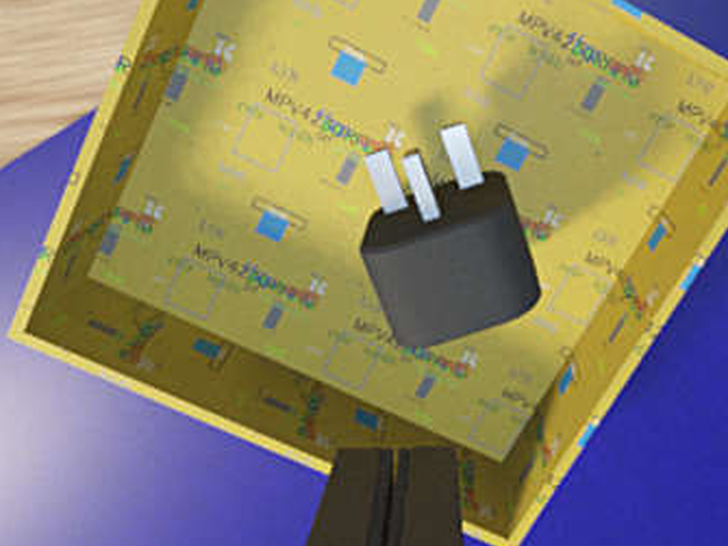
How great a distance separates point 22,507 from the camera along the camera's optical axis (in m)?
0.297

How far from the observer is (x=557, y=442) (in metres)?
0.230

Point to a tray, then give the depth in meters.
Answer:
(279, 194), 0.243 meters

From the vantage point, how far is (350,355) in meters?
0.260

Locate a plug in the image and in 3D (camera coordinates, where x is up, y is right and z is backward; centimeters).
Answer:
(446,249), at (0.6, 2.0, -19.7)

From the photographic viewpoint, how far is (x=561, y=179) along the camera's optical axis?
232mm

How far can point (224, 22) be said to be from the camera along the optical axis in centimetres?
22.7

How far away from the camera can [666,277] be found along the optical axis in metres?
0.208

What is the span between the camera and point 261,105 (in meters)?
0.234

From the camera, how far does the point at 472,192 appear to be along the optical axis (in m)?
0.215

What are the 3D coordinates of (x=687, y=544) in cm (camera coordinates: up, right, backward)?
(-9.5, 11.4, -27.8)
